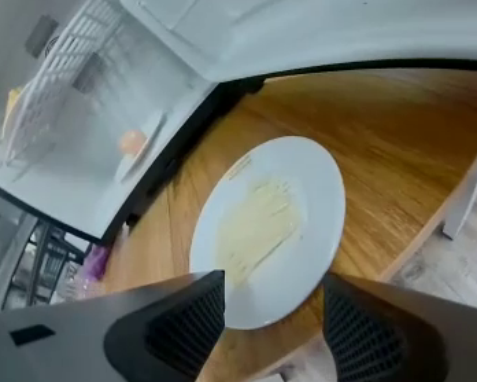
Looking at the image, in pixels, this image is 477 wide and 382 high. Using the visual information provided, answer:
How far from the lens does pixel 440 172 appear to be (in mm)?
84

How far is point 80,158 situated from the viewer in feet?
1.477

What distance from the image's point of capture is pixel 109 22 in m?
0.326

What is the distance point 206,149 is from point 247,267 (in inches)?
8.49

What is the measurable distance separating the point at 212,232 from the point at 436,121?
0.660 ft

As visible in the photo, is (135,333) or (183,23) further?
(183,23)

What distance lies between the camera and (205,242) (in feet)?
0.643

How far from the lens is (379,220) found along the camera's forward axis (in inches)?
4.03

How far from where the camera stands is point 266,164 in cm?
17.7

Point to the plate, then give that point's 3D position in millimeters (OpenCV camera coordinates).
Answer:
[314, 191], at (52, 1, 134)

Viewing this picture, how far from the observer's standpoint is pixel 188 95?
32.7cm

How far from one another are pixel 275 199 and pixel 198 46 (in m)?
0.167

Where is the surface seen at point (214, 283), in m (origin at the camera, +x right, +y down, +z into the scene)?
(-0.012, 0.044, 0.096)

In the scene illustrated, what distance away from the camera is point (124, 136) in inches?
13.69

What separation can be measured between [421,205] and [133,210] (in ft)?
1.400

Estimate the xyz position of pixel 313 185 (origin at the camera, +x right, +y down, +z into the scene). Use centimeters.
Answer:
(5.2, -0.4, 13.7)

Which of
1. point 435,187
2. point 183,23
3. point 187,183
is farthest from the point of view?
point 187,183

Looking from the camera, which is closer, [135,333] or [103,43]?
[135,333]
